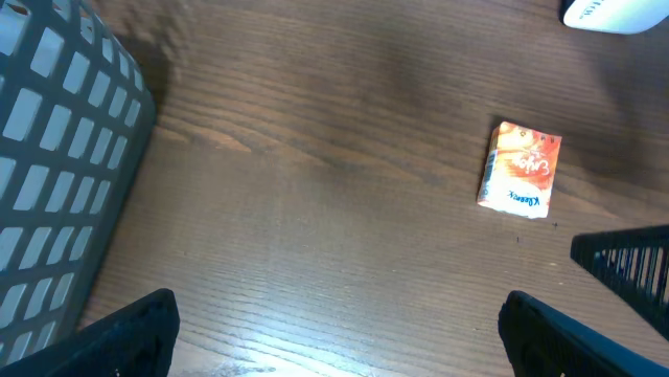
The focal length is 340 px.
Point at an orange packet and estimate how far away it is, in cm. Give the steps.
Location: (516, 184)
Opposite edges: (511, 212), (530, 129)
Apparent size = sqrt((530 - 511)^2 + (212 - 129)^2) = 85 px
Actual size: about 7.5 cm
Distance = focal length * actual size / apparent size = 340 * 7.5 / 85 = 30.0 cm
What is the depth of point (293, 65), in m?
0.338
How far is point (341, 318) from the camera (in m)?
0.303
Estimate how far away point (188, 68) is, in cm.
33.7
